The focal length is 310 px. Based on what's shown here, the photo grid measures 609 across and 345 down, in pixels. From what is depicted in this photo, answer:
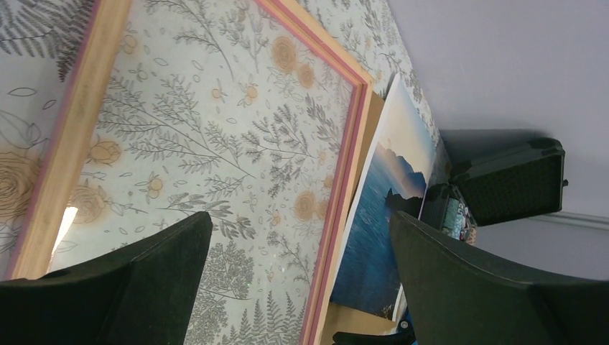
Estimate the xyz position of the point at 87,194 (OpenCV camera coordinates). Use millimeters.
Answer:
(-154, 13, 215)

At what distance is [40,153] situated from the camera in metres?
0.194

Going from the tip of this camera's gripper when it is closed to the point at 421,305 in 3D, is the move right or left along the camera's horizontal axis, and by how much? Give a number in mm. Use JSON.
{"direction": "right", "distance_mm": 44}

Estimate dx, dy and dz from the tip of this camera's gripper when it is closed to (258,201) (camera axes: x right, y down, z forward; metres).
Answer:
(-0.049, 0.009, 0.186)

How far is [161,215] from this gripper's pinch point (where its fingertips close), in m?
0.160

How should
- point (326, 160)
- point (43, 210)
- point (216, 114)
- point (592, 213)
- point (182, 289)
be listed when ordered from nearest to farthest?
point (182, 289)
point (43, 210)
point (216, 114)
point (326, 160)
point (592, 213)

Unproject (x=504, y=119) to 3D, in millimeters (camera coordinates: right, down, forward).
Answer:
(414, -117, 638)

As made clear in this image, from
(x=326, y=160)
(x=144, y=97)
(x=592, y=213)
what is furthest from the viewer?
(x=592, y=213)

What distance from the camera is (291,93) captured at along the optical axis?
35.7 centimetres

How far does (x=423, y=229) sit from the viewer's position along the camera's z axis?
0.372 ft

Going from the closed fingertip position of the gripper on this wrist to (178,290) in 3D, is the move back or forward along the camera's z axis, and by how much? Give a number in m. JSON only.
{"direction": "back", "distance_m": 0.041}

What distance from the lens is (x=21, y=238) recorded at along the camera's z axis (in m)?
0.191

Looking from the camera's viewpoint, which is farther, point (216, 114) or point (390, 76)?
point (390, 76)

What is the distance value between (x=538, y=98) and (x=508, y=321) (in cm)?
64.8

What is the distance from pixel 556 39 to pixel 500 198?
416mm

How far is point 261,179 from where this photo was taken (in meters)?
0.336

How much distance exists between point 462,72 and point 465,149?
0.879 ft

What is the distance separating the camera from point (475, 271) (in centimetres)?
7.6

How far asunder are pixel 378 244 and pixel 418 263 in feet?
1.509

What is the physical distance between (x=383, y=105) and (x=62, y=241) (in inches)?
18.01

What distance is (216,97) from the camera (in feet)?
0.932

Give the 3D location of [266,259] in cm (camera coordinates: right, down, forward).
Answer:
(-4.5, 9.5, 35.2)

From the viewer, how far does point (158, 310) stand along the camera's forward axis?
0.094m

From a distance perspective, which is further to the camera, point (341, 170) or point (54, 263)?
point (341, 170)

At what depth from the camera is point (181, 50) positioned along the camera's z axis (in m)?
0.256

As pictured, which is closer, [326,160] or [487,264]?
[487,264]

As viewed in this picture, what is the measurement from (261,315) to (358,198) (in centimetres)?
22.3
